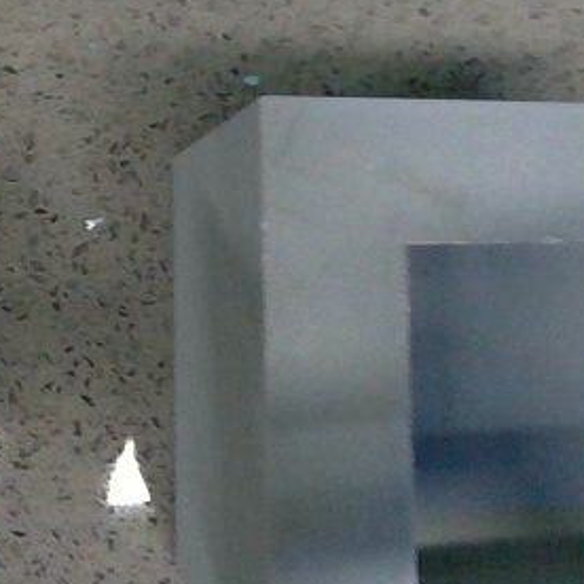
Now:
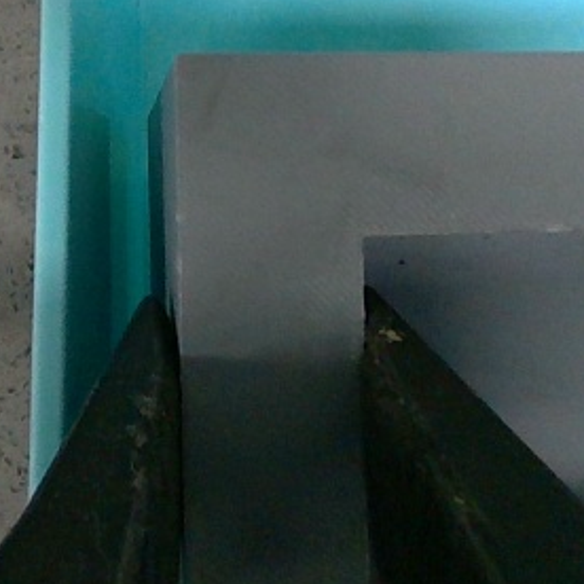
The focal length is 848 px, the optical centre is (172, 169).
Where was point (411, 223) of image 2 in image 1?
moved
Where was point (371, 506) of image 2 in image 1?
on the gripper
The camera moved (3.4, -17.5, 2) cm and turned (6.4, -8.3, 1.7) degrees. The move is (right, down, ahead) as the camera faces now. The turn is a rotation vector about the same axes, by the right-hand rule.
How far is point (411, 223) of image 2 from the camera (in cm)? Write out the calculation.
Same point in image 1: it moved, so can't triangulate
Depth: about 8.9 cm
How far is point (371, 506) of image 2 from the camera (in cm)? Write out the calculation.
Same point in image 1: it moves with the camera, so can't triangulate
Depth: about 9.2 cm
